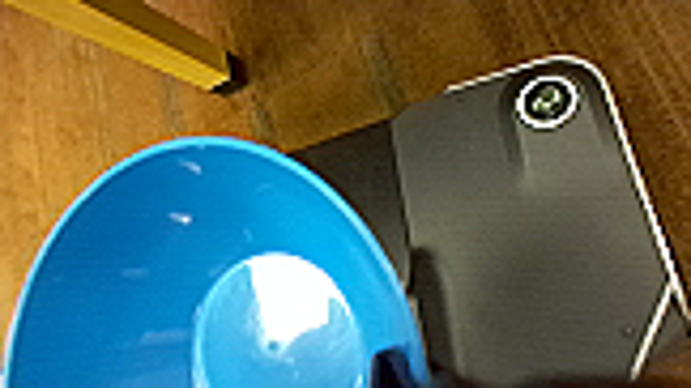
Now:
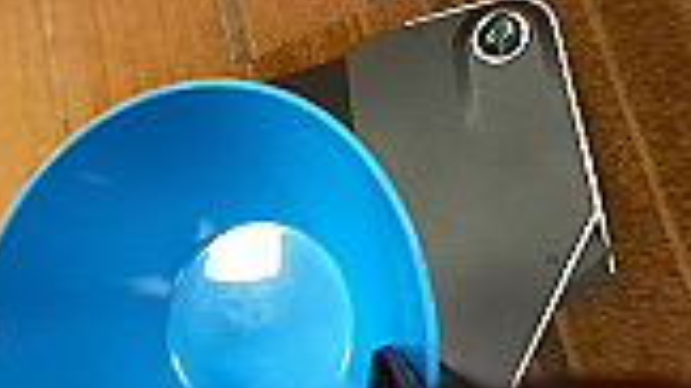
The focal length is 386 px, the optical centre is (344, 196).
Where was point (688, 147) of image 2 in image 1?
out of view
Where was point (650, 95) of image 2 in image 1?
out of view
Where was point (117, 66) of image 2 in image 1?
hidden
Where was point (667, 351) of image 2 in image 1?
out of view
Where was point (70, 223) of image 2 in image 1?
out of view
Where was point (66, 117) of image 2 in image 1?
hidden
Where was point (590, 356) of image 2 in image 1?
out of view
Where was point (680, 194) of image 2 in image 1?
out of view
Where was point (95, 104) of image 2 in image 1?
hidden
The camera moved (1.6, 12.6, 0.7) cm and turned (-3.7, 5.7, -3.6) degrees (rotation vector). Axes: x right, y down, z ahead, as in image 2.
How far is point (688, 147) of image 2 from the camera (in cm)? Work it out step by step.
In image 1: out of view, so can't triangulate
Estimated depth: about 56.0 cm
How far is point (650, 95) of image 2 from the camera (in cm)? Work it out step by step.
In image 1: out of view, so can't triangulate
Estimated depth: about 57.8 cm
